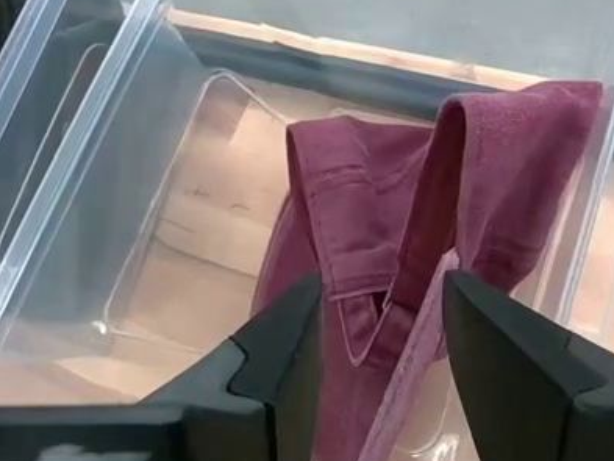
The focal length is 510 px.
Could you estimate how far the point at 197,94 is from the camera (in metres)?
0.365

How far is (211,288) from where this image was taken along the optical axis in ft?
1.073

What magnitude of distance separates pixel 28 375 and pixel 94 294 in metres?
0.077

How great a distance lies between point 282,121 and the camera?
34.2cm

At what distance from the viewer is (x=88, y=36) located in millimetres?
250

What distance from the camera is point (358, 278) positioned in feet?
0.780

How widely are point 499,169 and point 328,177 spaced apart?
0.107 meters

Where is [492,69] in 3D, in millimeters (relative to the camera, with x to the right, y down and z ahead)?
(112, -96, 293)

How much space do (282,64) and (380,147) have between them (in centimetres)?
10.9

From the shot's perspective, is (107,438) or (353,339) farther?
(353,339)

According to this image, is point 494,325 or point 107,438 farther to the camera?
point 494,325

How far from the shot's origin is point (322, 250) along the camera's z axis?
9.48 inches

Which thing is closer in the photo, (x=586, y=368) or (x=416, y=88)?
(x=586, y=368)

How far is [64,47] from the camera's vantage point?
239 mm

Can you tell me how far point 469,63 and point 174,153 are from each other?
205 millimetres

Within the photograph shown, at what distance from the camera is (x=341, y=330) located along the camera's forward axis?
0.233m

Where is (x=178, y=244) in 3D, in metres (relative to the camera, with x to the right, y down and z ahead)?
(-0.084, 0.009, 0.344)

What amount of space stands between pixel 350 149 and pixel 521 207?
0.109 meters

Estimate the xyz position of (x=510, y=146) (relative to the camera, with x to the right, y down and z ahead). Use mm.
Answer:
(62, -26, 151)

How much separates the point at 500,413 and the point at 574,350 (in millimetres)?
18

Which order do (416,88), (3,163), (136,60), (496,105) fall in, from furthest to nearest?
(416,88) > (3,163) > (136,60) > (496,105)

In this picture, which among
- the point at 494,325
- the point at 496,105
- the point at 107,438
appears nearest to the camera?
the point at 107,438

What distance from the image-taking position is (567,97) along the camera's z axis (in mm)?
154
